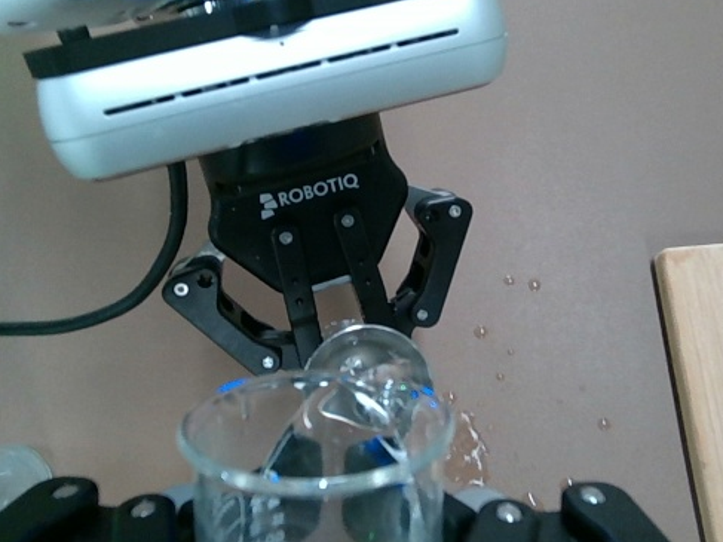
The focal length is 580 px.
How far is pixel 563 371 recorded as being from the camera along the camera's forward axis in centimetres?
36.2

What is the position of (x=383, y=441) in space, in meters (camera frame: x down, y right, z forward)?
(0.039, 0.005, 0.133)

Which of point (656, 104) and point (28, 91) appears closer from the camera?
point (656, 104)

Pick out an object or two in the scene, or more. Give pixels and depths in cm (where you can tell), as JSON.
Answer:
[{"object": "clear glass beaker", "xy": [311, 492]}, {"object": "metal cup", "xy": [370, 364], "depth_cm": 19.5}]

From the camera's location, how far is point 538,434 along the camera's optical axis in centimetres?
35.6

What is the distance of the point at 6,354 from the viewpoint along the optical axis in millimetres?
429

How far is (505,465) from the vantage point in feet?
1.165

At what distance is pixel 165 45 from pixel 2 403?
0.392 metres

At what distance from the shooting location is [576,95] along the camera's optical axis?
1.331 ft

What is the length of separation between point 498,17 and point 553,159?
0.276 meters

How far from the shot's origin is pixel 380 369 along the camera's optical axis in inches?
7.49

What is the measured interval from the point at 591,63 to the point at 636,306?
0.597 ft

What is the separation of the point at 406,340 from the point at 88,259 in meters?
0.325

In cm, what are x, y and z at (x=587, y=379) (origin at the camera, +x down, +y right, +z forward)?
(6.8, 14.2, 35.9)

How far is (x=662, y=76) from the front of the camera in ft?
1.306

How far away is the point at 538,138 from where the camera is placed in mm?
403

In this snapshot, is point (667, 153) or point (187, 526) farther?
point (667, 153)

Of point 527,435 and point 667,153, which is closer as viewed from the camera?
point 527,435
